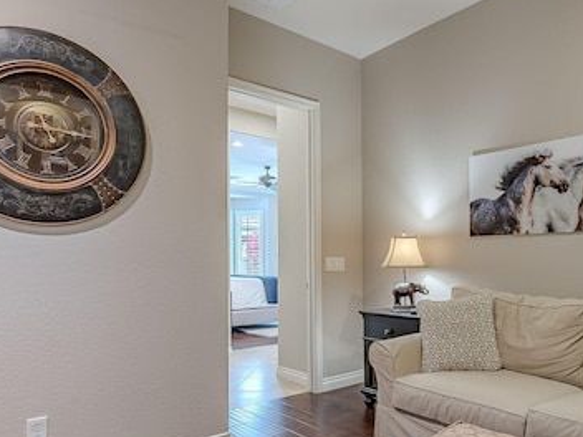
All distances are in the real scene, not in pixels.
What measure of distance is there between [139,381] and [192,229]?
0.85 m

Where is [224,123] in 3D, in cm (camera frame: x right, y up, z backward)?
(-37, 55, -291)

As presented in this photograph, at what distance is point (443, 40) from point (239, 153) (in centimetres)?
432

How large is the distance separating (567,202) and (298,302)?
7.82 ft

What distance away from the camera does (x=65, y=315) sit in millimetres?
2350

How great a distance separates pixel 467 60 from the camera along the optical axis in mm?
3349

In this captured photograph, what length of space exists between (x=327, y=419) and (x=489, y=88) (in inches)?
102

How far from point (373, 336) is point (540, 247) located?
1362 millimetres

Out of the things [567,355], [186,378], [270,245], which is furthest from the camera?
[270,245]

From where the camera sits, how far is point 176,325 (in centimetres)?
263

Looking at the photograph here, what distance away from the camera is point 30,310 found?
2.28 m

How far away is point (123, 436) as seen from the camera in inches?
96.0

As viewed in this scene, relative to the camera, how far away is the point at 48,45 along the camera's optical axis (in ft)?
7.87

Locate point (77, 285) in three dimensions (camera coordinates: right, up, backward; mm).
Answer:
(-1004, -334, -2390)

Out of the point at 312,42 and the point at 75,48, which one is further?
the point at 312,42

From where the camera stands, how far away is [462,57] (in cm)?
339

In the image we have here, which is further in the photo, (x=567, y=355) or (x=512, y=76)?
(x=512, y=76)

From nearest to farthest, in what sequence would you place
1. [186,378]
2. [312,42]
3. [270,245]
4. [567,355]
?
[567,355] < [186,378] < [312,42] < [270,245]

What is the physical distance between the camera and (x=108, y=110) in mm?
2511

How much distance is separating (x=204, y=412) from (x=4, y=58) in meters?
1.98

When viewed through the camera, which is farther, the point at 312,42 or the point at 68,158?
the point at 312,42

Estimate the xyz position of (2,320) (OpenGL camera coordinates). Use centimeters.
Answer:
(-124, -46, -222)

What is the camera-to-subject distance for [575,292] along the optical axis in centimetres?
255
